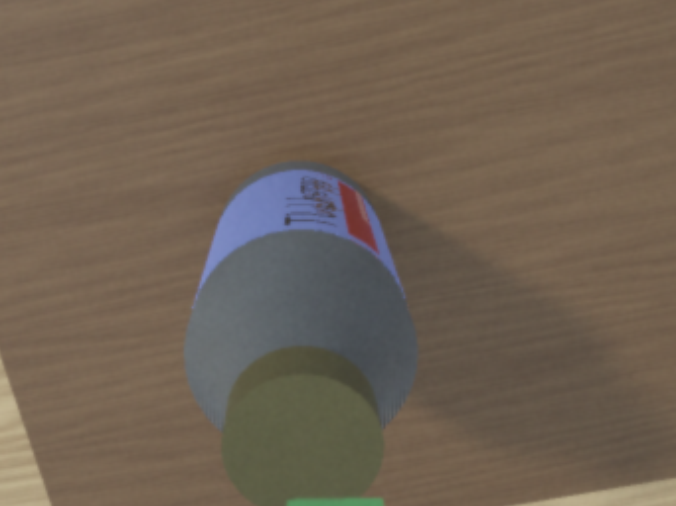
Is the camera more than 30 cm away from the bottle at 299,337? No
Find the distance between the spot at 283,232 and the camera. 20 cm or so.
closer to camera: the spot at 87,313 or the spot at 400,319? Should be the spot at 400,319.
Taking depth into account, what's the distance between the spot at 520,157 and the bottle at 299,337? Straight line: 14 cm.
